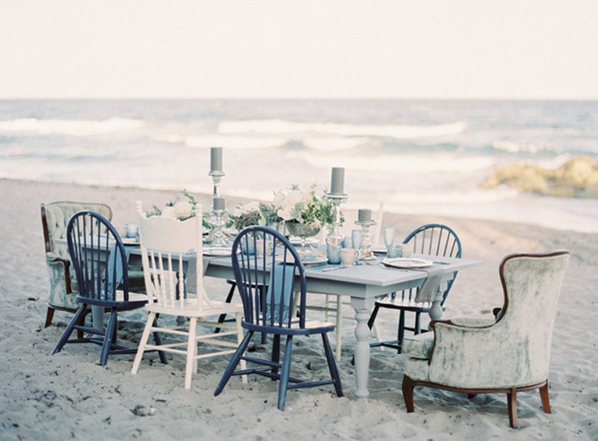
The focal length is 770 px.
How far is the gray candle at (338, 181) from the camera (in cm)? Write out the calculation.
Opposite edges: (337, 167), (337, 195)
True size ≈ 15.8 cm
Apparent size = 195 − 167 = 28 px
Depth = focal length × true size / apparent size = 770 × 15.8 / 28 = 434.5 cm
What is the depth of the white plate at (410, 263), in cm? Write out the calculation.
Opposite edges: (381, 263), (432, 263)
True size ≈ 28.2 cm
Apparent size = 432 − 381 = 51 px
Depth = focal length × true size / apparent size = 770 × 28.2 / 51 = 425.8 cm
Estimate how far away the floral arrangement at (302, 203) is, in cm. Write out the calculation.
Opposite edges: (273, 204), (333, 204)
True size ≈ 33.0 cm
Apparent size = 333 − 273 = 60 px
Depth = focal length × true size / apparent size = 770 × 33.0 / 60 = 423.5 cm
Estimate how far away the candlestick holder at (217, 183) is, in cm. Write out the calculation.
Opposite edges: (215, 171), (220, 195)
True size ≈ 15.7 cm
Apparent size = √((220 − 215)² + (195 − 171)²) = 25 px
Depth = focal length × true size / apparent size = 770 × 15.7 / 25 = 483.6 cm
